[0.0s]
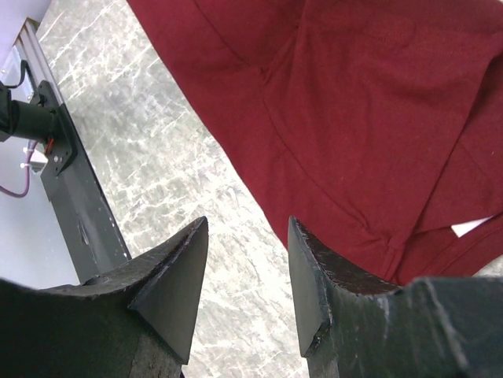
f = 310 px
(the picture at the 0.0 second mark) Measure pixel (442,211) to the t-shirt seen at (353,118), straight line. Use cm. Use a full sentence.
The distance of pixel (442,211) from the t-shirt seen at (353,118) is about 10.7 cm.
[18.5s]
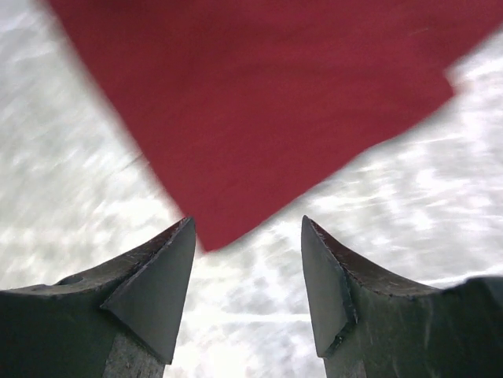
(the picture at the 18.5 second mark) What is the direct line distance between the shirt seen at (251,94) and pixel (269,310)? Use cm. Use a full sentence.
Taking depth into account, the shirt seen at (251,94) and pixel (269,310) are 18.5 cm apart.
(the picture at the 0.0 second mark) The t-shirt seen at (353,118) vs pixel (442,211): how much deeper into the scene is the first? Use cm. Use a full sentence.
The depth offset of the t-shirt seen at (353,118) relative to pixel (442,211) is 4.2 cm.
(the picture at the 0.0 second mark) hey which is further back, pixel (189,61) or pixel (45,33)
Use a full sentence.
Of pixel (189,61) and pixel (45,33), the more remote from the camera is pixel (45,33).
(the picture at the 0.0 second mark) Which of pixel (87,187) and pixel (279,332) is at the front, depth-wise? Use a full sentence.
From the camera's viewpoint, the closer of pixel (87,187) and pixel (279,332) is pixel (279,332).
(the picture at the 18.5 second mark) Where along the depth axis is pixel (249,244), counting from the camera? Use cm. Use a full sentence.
Along the camera's viewing axis, pixel (249,244) is 26.9 cm out.
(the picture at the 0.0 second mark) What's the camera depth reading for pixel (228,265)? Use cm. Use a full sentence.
Measured from the camera, pixel (228,265) is 34.5 cm away.
